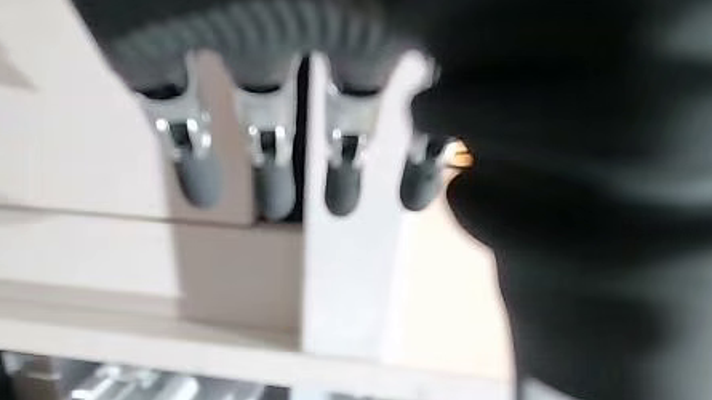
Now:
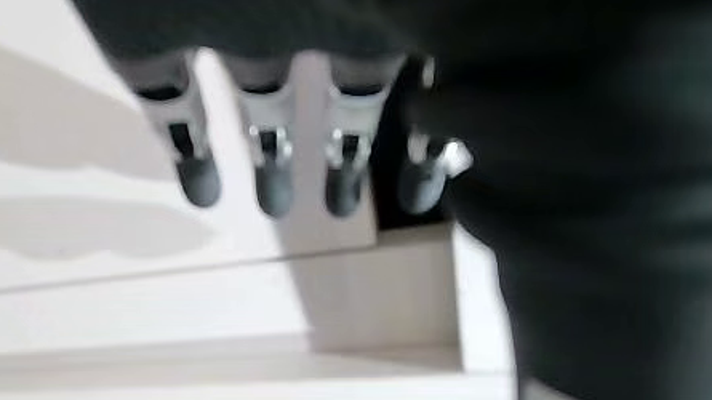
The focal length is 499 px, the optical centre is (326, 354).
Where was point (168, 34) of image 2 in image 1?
on the gripper
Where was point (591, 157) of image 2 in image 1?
on the gripper
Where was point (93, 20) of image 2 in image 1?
on the gripper
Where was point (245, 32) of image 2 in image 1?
on the gripper
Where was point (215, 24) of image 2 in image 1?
on the gripper
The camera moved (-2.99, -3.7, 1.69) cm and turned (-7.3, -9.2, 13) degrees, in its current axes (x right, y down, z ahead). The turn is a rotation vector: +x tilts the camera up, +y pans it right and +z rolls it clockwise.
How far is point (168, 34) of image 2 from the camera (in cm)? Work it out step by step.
In image 1: it moves with the camera, so can't triangulate
Estimated depth ≈ 6.9 cm
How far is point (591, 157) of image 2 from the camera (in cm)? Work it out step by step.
In image 1: it moves with the camera, so can't triangulate
Estimated depth ≈ 4.6 cm
